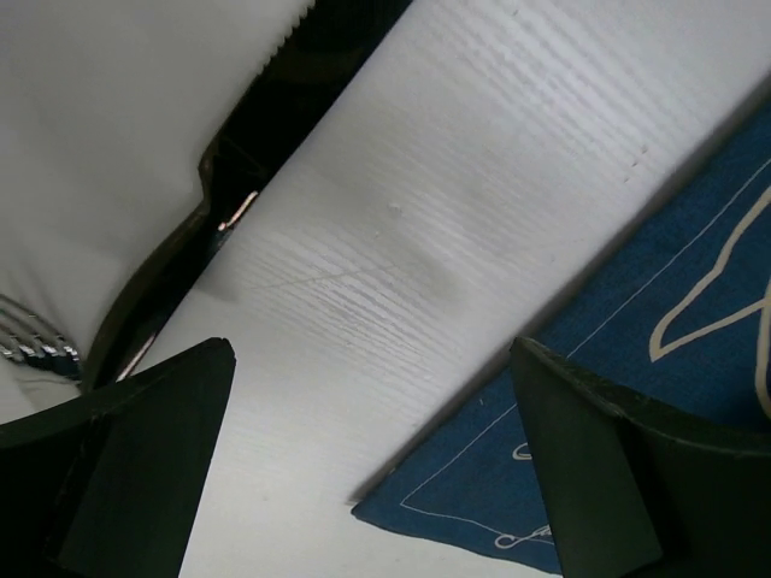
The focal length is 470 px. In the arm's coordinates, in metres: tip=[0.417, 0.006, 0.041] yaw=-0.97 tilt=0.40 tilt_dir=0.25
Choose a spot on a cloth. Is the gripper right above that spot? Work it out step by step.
Cloth: at (670, 322)
Where the gripper would land: (363, 308)
Offset right in the image ≈ 0.123 m
Offset up in the image ≈ -0.015 m
Image right, in the arm's axes = (cos(yaw), sin(yaw)) = (cos(-0.97), sin(-0.97)) = (0.565, -0.825)
Image up, in the arm's axes = (-sin(yaw), cos(yaw)) = (0.825, 0.565)
Move = offset right × image right + offset up × image up = 0.123 × (0.565, -0.825) + (-0.015) × (0.825, 0.565) = (0.057, -0.110) m
New position = tip + move = (0.417, 0.006) + (0.057, -0.110) = (0.474, -0.104) m
Length of the move = √(0.057² + (-0.110)²) = 0.124 m
Lined up (within 0.02 m)? 0.124 ≥ 0.02, so no
